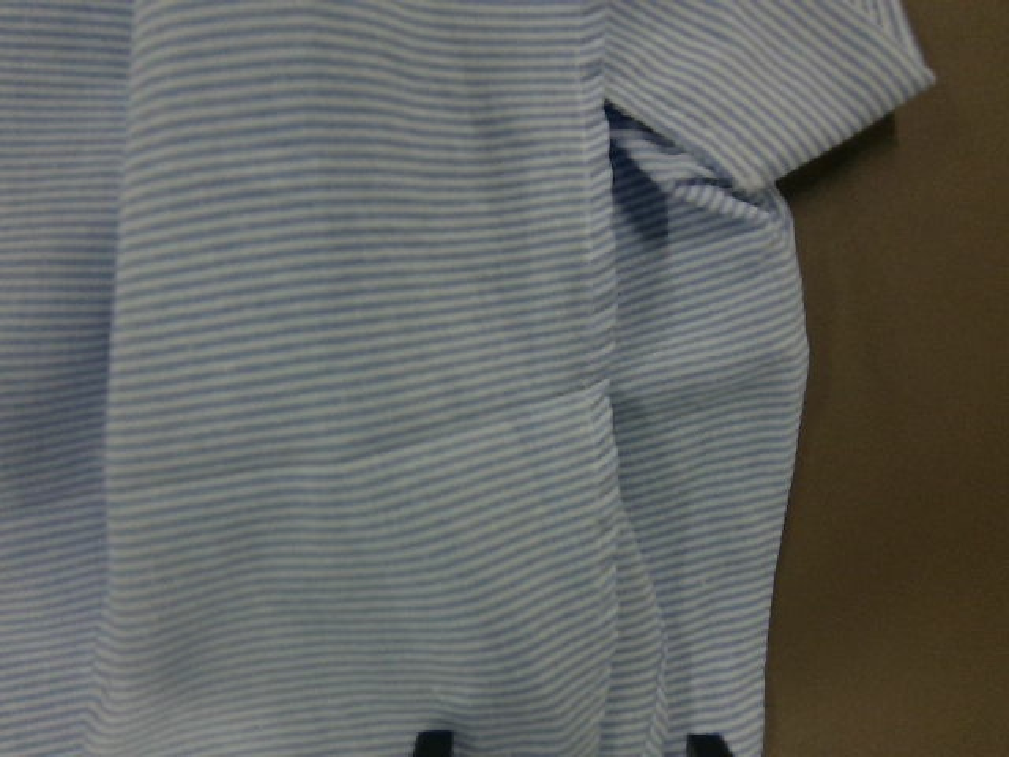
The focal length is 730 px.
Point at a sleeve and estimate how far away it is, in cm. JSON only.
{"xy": [754, 85], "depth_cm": 15.5}
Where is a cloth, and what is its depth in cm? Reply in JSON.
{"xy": [352, 314], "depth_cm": 12.9}
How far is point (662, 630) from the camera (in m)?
0.161
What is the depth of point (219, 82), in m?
0.121
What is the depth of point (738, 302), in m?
0.158
